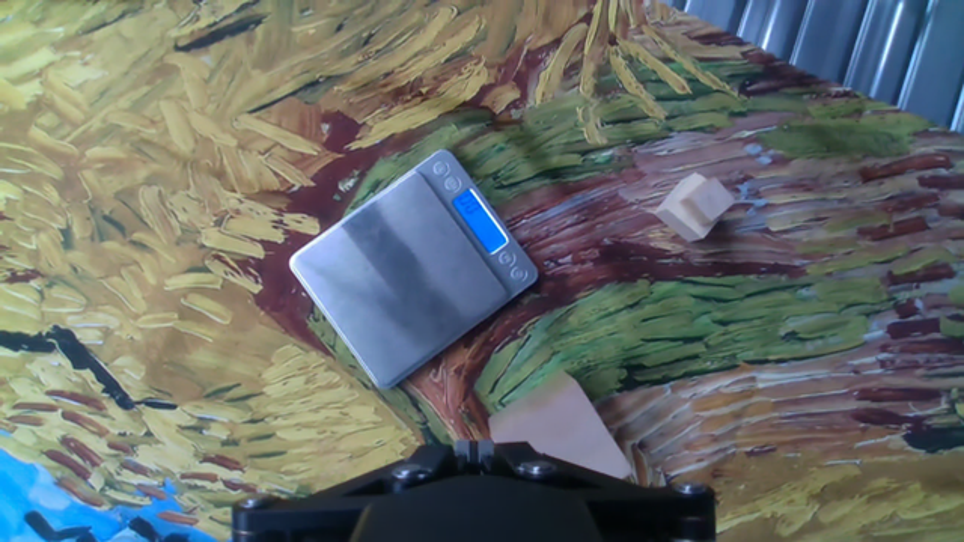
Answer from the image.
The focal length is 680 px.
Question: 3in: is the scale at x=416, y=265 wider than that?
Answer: yes

